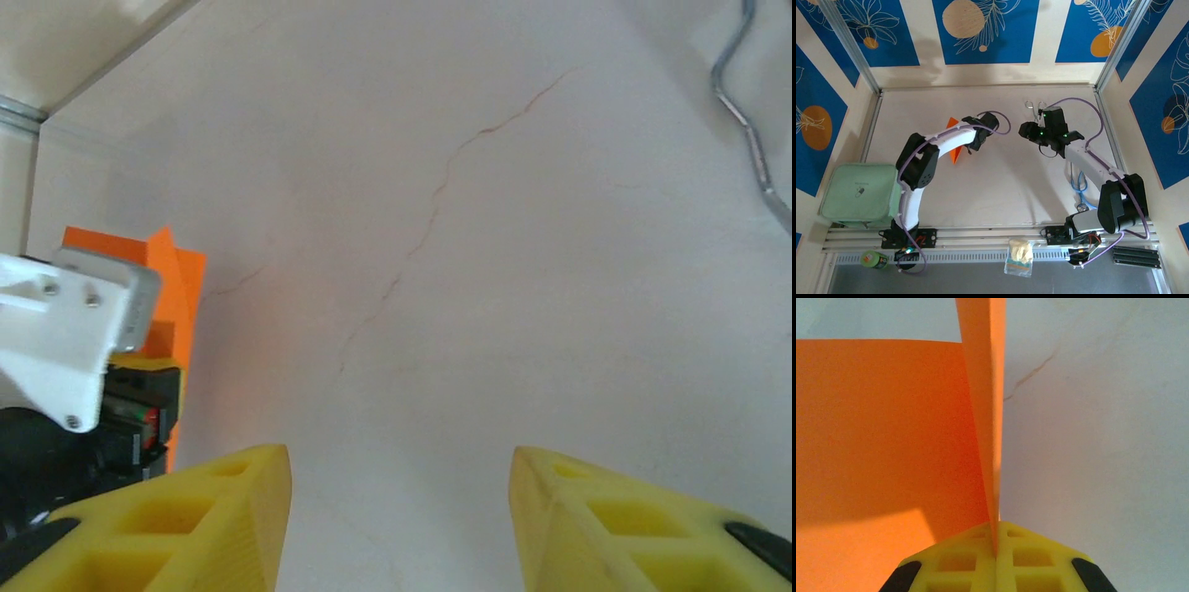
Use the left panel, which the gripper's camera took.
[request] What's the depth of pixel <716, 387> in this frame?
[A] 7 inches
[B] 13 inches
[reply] [A] 7 inches
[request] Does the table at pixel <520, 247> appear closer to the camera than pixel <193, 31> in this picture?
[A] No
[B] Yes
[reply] [B] Yes
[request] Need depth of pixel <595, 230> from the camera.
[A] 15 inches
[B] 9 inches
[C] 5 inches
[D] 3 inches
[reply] [B] 9 inches
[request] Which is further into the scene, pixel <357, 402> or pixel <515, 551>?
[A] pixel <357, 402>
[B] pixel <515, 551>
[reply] [A] pixel <357, 402>
